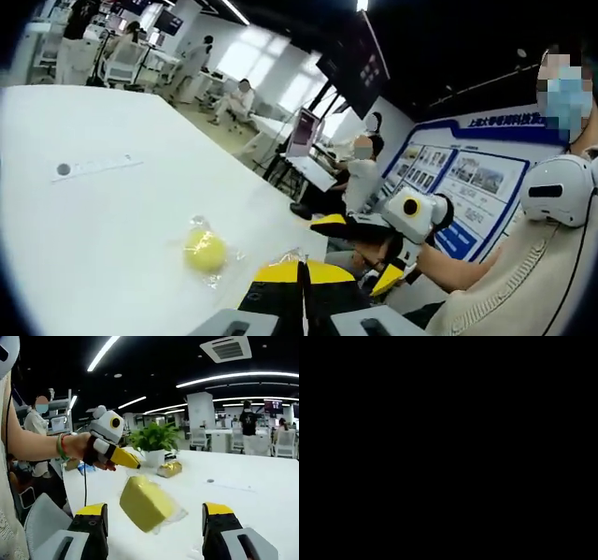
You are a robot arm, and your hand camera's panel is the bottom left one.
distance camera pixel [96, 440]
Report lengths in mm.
The depth is 220 mm.
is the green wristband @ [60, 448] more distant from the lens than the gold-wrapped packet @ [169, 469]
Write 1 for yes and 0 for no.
0
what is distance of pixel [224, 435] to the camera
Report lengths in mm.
2634 mm or so.
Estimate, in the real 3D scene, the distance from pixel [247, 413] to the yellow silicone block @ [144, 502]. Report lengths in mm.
approx 2908 mm
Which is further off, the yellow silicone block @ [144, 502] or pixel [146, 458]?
Pixel [146, 458] sits farther back.
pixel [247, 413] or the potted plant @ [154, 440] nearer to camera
the potted plant @ [154, 440]
